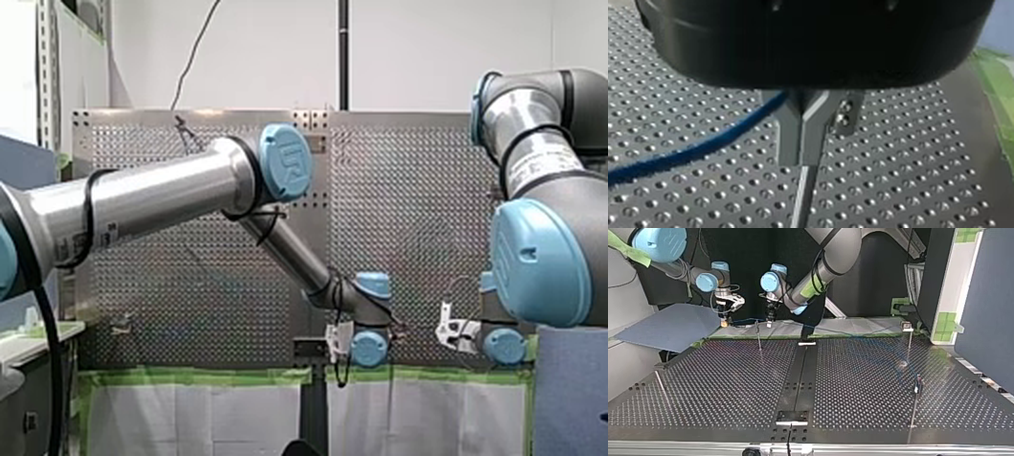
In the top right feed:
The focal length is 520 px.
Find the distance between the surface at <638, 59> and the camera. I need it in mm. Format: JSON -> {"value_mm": 499}
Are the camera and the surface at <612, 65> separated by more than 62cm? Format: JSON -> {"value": false}
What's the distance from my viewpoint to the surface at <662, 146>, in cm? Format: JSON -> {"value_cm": 37.6}
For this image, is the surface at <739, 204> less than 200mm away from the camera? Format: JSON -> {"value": false}
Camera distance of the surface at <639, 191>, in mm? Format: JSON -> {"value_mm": 331}
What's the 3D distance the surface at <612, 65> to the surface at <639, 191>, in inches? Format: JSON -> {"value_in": 7.4}
